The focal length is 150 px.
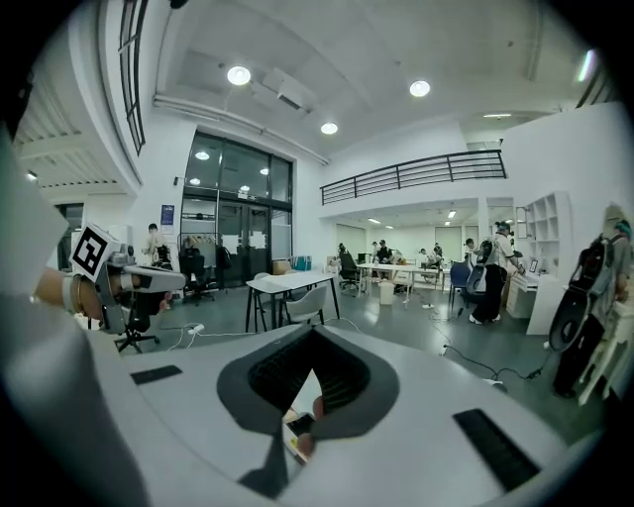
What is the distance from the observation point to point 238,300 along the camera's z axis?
3056 mm

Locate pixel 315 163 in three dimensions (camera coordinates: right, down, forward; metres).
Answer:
(0.017, -3.744, 5.875)

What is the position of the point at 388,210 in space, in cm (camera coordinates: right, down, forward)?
(237.9, -131.4, 445.0)

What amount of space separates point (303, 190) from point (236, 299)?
4397mm

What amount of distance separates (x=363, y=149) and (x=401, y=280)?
15.552ft

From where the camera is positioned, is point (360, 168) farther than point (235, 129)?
Yes

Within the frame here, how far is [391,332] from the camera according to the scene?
5.795 feet

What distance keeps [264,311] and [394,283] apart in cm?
252.6

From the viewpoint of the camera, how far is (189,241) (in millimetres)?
2974

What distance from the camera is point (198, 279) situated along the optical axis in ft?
8.601

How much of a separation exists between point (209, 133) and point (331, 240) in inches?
237.01

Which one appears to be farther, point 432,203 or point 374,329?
point 432,203

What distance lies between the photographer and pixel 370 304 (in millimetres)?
2771

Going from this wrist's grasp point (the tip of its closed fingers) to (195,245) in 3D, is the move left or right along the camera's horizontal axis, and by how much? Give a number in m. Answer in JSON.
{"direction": "left", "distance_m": 2.929}

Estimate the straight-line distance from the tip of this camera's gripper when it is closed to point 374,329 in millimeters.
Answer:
2244

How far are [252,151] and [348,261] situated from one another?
4.741 metres

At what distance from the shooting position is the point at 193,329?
1.663 m

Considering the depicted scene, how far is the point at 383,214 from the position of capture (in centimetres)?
502.7

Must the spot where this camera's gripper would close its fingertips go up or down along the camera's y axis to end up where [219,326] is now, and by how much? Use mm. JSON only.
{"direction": "down", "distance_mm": 1094}

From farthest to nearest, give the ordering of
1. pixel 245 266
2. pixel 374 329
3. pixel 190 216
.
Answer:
1. pixel 245 266
2. pixel 190 216
3. pixel 374 329

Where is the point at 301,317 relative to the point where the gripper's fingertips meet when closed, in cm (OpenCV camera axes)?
(-13.0, 62.4, 133.8)

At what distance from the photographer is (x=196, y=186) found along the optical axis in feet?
10.413

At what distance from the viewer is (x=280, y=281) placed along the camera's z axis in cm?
186.4

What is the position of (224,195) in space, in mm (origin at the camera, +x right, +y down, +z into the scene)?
(-2571, -1576, 3717)

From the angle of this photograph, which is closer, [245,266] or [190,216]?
[190,216]

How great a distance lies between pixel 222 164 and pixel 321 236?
441.5cm

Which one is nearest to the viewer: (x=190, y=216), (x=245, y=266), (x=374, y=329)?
(x=374, y=329)
